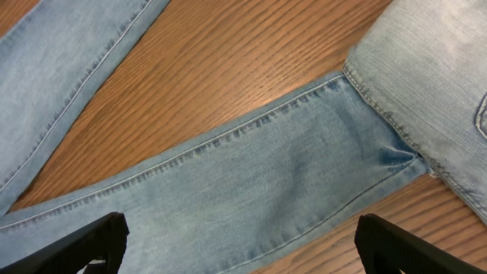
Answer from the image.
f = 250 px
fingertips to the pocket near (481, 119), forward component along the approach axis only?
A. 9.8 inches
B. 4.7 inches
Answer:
B.
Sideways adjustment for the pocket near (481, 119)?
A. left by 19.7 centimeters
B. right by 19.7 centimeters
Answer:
B.
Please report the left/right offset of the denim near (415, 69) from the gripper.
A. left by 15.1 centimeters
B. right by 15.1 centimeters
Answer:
B.
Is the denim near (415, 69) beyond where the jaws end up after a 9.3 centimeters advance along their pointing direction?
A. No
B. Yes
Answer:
B.
